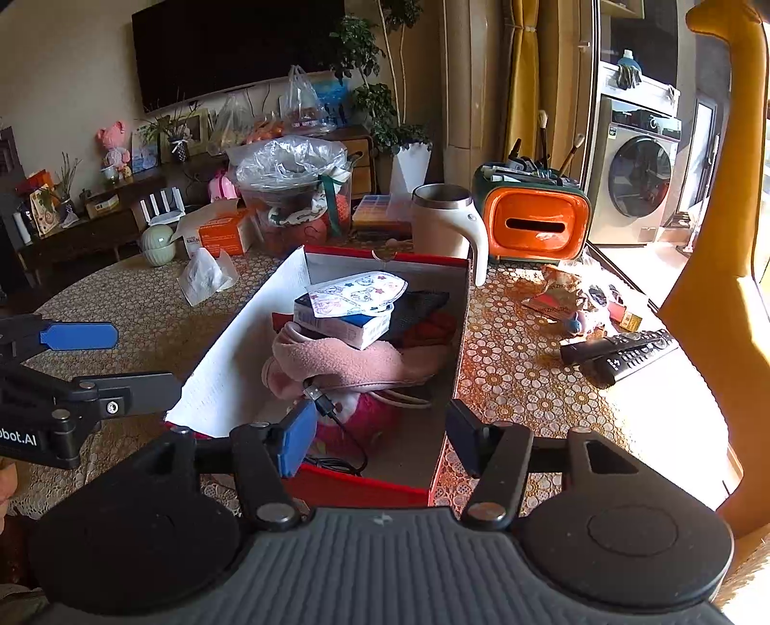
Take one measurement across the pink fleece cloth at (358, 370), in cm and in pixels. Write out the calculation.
Physical size ≈ 14.0 cm
Edge pixels: (271, 357), (425, 381)
Size in the image = sqrt((425 - 271)^2 + (381 - 357)^2) = 156 px
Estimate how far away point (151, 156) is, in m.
1.64
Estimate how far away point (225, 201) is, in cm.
62.9
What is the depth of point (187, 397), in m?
0.26
